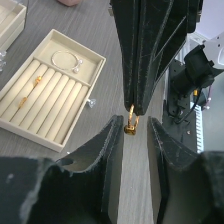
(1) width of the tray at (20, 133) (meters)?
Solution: 0.133
